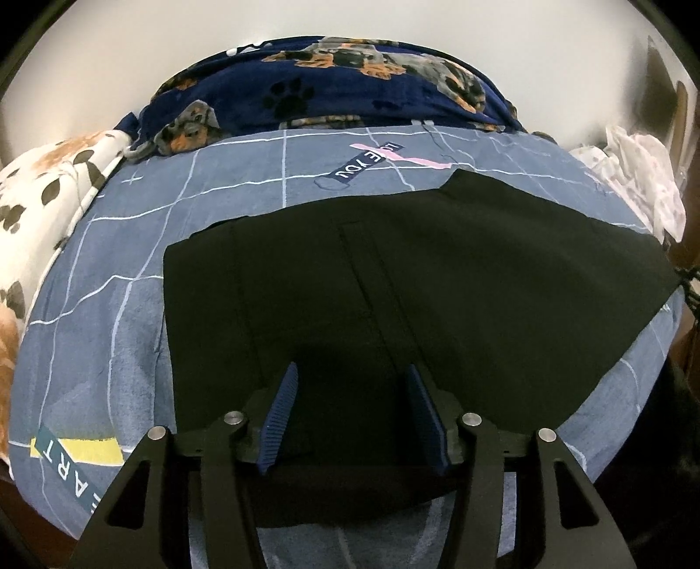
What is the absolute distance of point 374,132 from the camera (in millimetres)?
347

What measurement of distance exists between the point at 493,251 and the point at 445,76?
16.19 inches

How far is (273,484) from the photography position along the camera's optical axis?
0.281 feet

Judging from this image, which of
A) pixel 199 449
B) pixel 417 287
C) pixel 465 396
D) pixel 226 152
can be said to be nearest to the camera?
pixel 199 449

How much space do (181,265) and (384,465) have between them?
0.149 m

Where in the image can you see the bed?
(110,307)

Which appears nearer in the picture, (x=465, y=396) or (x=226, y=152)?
(x=465, y=396)

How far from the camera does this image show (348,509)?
0.083 meters

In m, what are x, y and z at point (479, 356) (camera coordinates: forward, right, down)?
(0.121, 0.065, 0.030)

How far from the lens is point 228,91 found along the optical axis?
284mm

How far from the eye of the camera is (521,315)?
139 mm

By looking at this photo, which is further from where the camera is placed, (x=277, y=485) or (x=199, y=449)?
(x=277, y=485)

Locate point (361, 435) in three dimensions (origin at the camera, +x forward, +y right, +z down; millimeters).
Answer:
(100, 5, 57)

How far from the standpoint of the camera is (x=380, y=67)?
32.1 cm

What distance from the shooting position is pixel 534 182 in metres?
0.315

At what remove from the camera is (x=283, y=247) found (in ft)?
0.479

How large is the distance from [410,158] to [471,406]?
0.295 meters

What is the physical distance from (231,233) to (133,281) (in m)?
0.093
